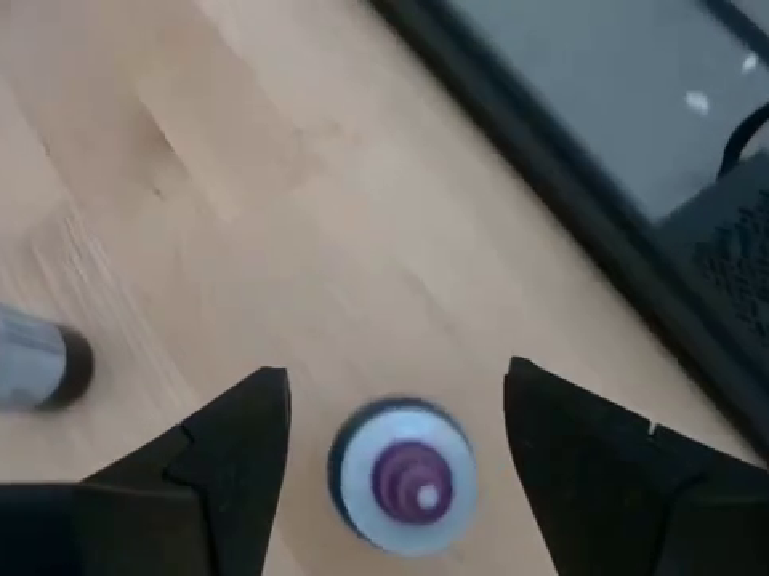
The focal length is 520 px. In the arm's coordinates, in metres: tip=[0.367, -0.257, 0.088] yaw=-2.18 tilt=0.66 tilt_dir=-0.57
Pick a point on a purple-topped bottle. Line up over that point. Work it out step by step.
Purple-topped bottle: pixel (404, 477)
Where the gripper would land: (383, 409)
Gap right in the picture: about 0.000 m
Gap up in the picture: about -0.019 m
Picture right, in the arm's axes = (cos(yaw), sin(yaw)) = (cos(-2.18), sin(-2.18)) = (-0.572, -0.820)
Picture up, in the arm's axes = (-sin(yaw), cos(yaw)) = (0.820, -0.572)
Move = gap right * picture right + gap up * picture up = 0.000 * (-0.572, -0.820) + (-0.019) * (0.820, -0.572) = (-0.016, 0.011) m
New position = tip + move = (0.367, -0.257) + (-0.016, 0.011) = (0.351, -0.246) m
Distance to move = sqrt((-0.016)^2 + 0.011^2) = 0.019 m
Already lined up (within 0.02 m)? 0.019 < 0.02, so yes
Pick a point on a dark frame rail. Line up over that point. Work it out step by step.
Dark frame rail: pixel (585, 208)
Where the gripper would land: (383, 409)
Gap right in the picture: about 0.079 m
Gap up in the picture: about 0.076 m
Picture right, in the arm's axes = (cos(yaw), sin(yaw)) = (cos(-2.18), sin(-2.18)) = (-0.572, -0.820)
Picture up, in the arm's axes = (-sin(yaw), cos(yaw)) = (0.820, -0.572)
Move = gap right * picture right + gap up * picture up = 0.079 * (-0.572, -0.820) + 0.076 * (0.820, -0.572) = (0.017, -0.108) m
New position = tip + move = (0.367, -0.257) + (0.017, -0.108) = (0.384, -0.365) m
Distance to move = sqrt(0.017^2 + (-0.108)^2) = 0.109 m
Already lined up (within 0.02 m)? 0.109 >= 0.02, so no
